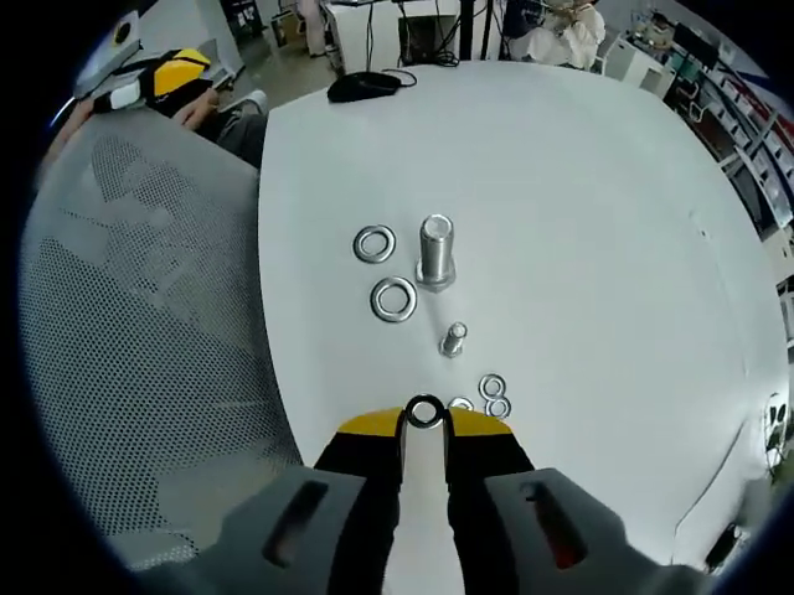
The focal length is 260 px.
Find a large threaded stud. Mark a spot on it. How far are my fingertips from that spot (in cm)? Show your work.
Where the fingertips would meet: pixel (435, 402), depth ≈ 12.8 cm
Large threaded stud: pixel (434, 251), depth ≈ 15.4 cm
Forward = object depth − fingertip depth = 15.4 − 12.8 = 2.6 cm
Right of the fingertips ≈ 0.1 cm
Down from the fingertips ≈ -8.2 cm
Straight-line distance = √(forward² + right² + down²) = √(2.6² + 0.1² + (-8.2)²) = 8.6 cm
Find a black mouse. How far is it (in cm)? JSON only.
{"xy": [364, 84], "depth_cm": 28.5}
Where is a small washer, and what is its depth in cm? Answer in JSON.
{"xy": [424, 412], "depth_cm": 14.0}
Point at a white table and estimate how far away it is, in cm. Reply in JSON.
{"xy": [596, 198], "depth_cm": 23.2}
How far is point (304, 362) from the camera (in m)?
0.19
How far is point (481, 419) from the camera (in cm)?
9.4
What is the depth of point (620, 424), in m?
0.16
